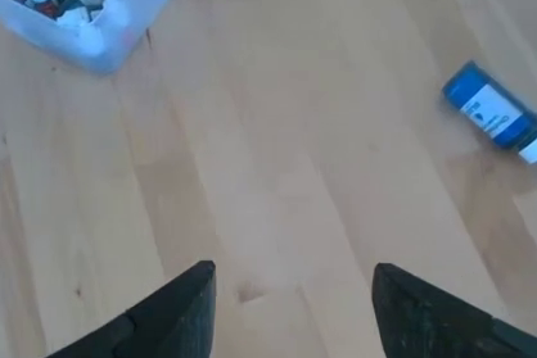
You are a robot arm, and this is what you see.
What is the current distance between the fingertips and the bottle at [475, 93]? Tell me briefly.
roughly 30.3 centimeters
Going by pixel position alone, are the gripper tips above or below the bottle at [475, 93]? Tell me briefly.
In the picture, the gripper tips are below the bottle at [475, 93].
